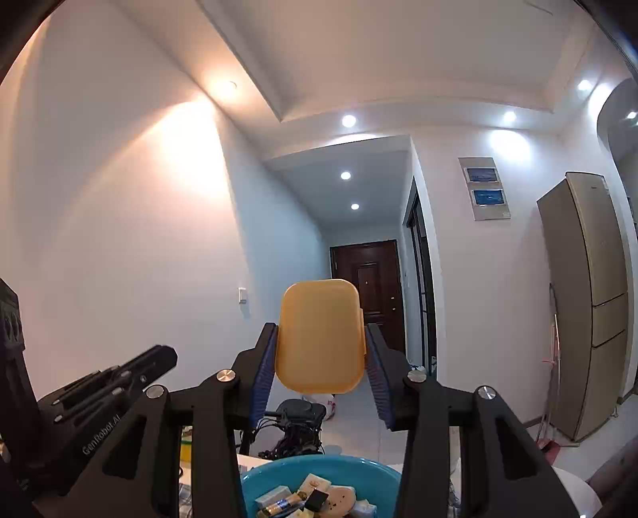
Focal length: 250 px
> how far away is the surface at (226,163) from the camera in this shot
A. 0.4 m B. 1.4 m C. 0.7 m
B
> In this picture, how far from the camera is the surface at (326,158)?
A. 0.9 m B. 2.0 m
B
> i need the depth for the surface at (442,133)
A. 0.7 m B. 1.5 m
B
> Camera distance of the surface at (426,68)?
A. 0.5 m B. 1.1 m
B
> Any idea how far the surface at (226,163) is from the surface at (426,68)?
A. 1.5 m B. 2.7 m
A
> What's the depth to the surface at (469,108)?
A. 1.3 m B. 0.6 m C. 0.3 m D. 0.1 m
A
